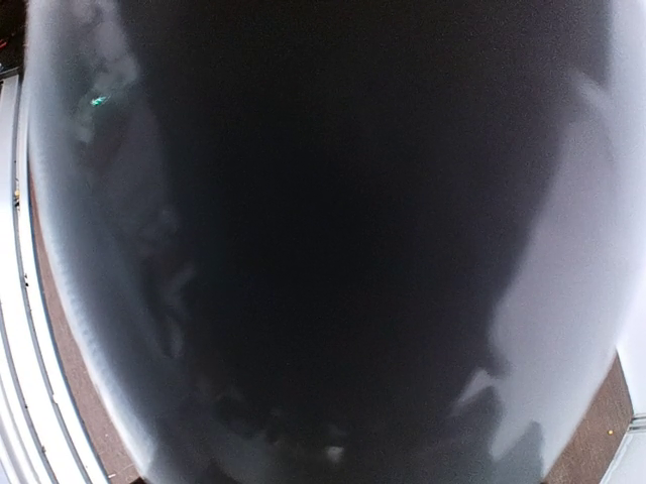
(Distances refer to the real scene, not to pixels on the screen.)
The spot at (73, 361) and the spot at (97, 456) are 7.6 centimetres apart.
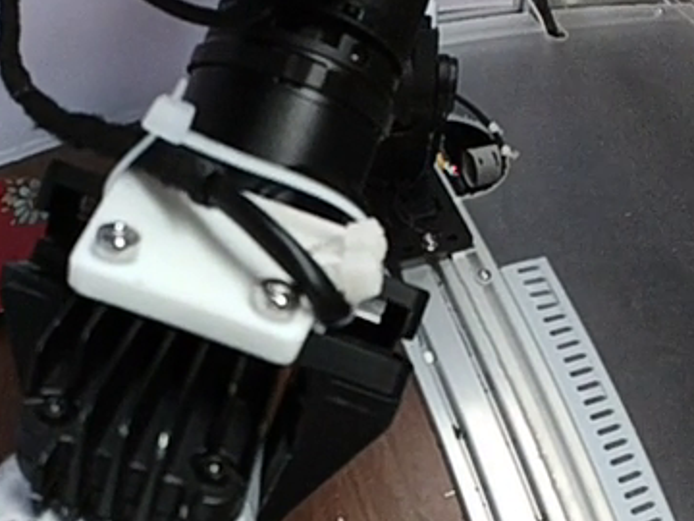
The spot at (453, 12) and the spot at (394, 444) are 48.9 centimetres apart.
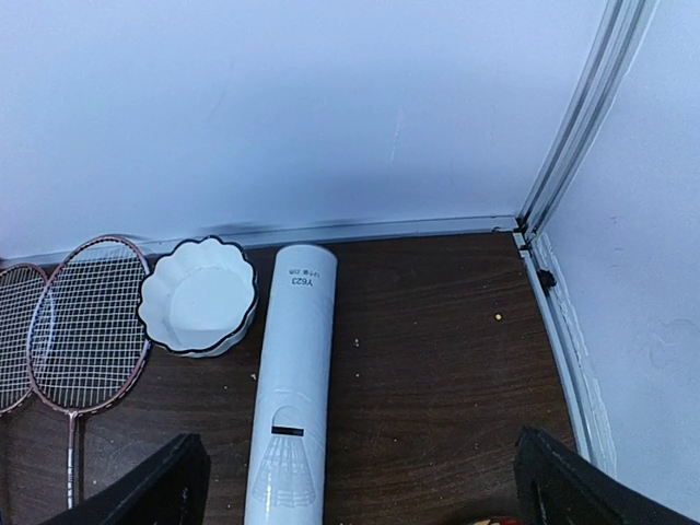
The spot at (264, 201) and the spot at (244, 22) are 21.9 centimetres apart.
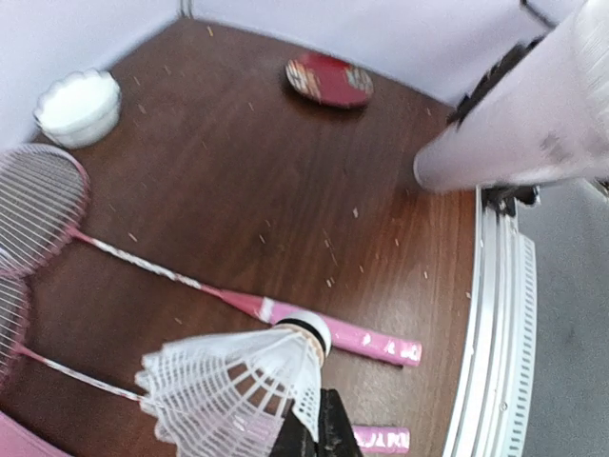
The spot at (354, 203) and the spot at (91, 437) are 41.1 centimetres apart.
